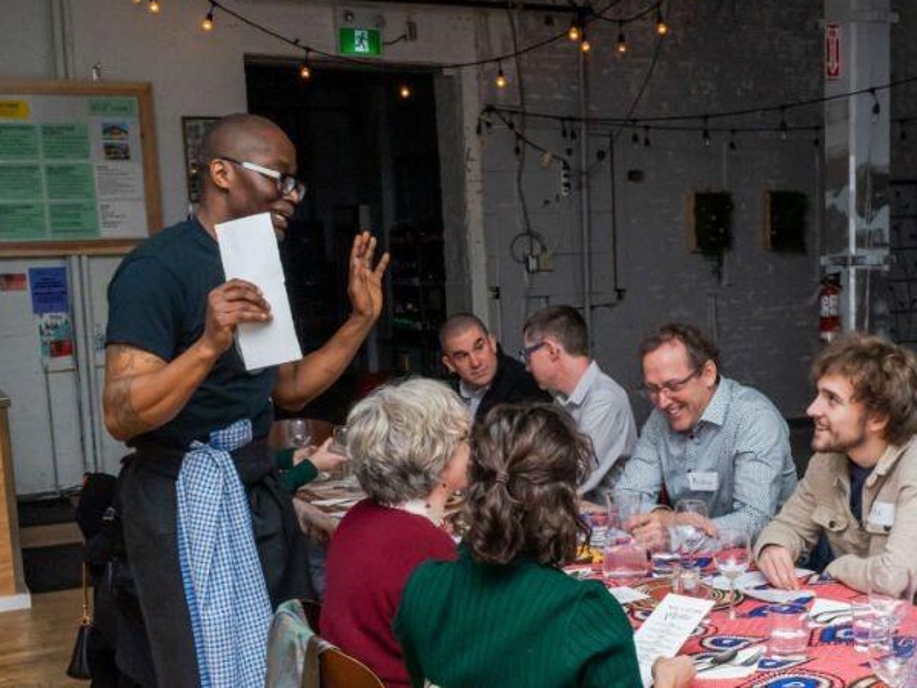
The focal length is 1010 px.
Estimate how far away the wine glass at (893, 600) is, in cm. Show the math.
Edge pixels: (891, 578), (891, 636)
Real size: about 13.1 cm
Size in the image = 636 - 578 = 58 px
Distance = focal length * real size / size in the image = 1010 * 13.1 / 58 = 228.1 cm
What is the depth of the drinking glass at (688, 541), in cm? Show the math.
Edge pixels: (688, 499), (690, 595)
Real size: about 24.6 cm
Size in the image = sqrt((690 - 688)^2 + (595 - 499)^2) = 96 px
Distance = focal length * real size / size in the image = 1010 * 24.6 / 96 = 258.8 cm
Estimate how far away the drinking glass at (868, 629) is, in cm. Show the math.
Edge pixels: (870, 598), (870, 653)
Real size: about 10.3 cm
Size in the image = 653 - 598 = 55 px
Distance = focal length * real size / size in the image = 1010 * 10.3 / 55 = 189.1 cm
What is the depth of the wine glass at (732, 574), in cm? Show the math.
Edge pixels: (747, 543), (729, 617)
Real size: about 18.7 cm
Size in the image = sqrt((747 - 729)^2 + (617 - 543)^2) = 76 px
Distance = focal length * real size / size in the image = 1010 * 18.7 / 76 = 248.5 cm
